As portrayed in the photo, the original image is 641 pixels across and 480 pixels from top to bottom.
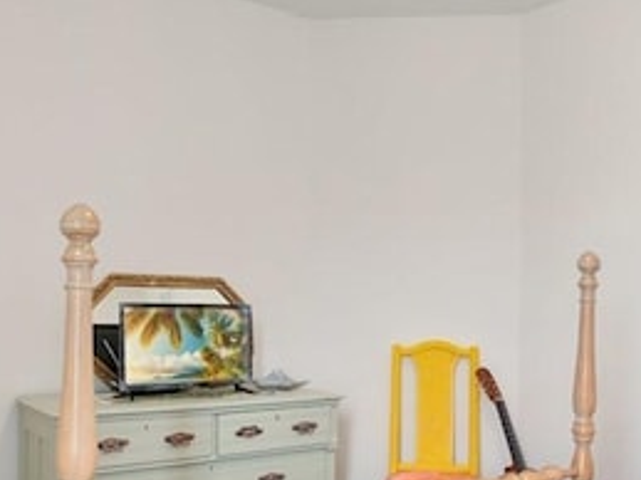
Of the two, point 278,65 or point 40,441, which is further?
point 278,65

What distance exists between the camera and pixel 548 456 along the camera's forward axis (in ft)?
11.1

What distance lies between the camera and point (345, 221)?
3.79 meters

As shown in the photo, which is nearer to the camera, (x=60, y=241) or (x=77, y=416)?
(x=77, y=416)

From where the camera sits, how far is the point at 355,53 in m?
3.86

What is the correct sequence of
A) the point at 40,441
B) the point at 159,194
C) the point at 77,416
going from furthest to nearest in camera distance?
the point at 159,194 > the point at 40,441 > the point at 77,416

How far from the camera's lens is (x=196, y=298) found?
3.41 m

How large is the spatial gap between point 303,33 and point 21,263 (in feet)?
5.71

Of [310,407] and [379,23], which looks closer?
[310,407]

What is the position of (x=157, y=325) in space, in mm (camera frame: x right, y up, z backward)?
(-639, -346, -3092)

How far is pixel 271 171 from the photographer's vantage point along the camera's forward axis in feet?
12.3

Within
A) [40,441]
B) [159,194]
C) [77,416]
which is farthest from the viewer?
[159,194]

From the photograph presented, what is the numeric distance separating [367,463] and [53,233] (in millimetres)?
1765

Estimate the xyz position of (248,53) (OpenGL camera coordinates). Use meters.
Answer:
(-0.32, 0.85, -3.72)

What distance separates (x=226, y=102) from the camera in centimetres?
364

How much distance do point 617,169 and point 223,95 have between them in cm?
177

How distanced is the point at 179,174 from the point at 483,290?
1.49 meters

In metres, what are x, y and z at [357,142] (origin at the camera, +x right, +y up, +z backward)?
(0.19, 0.47, -3.83)

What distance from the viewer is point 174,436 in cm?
275

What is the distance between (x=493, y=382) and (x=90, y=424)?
238cm

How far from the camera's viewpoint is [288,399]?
9.95ft

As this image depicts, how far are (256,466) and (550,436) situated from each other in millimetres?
1368

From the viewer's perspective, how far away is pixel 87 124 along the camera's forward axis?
3239mm
